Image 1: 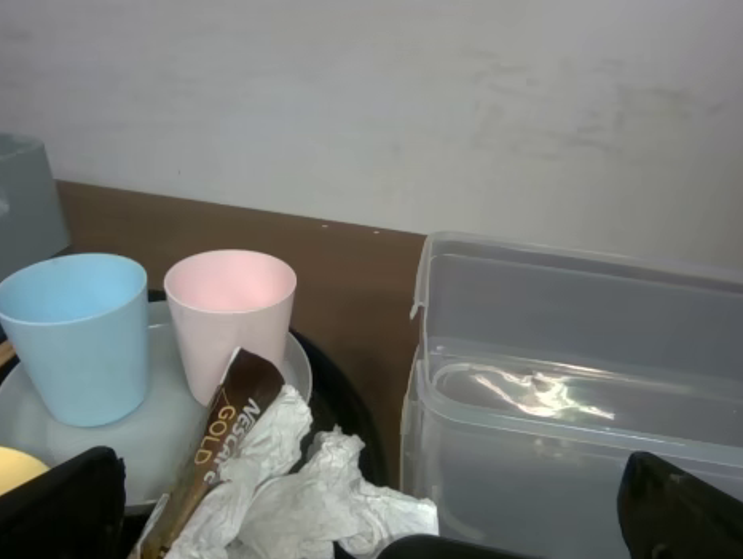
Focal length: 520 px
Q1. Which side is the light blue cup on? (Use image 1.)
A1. Left

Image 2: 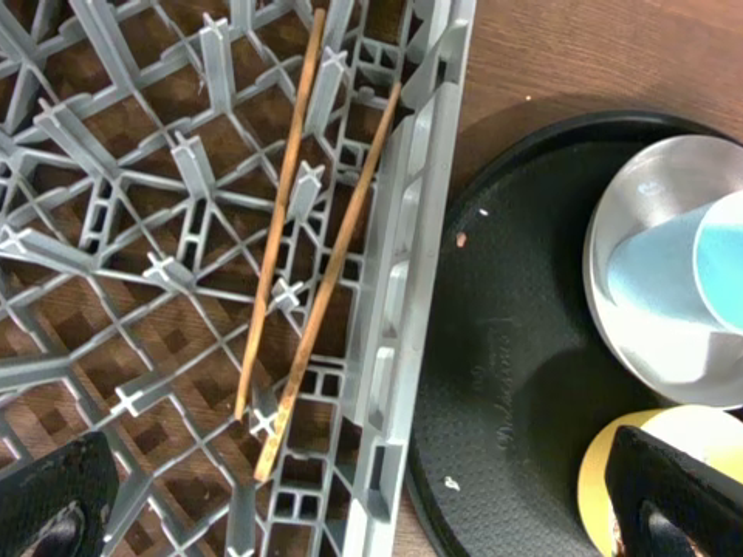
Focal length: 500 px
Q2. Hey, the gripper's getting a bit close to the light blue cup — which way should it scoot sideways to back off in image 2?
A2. Left

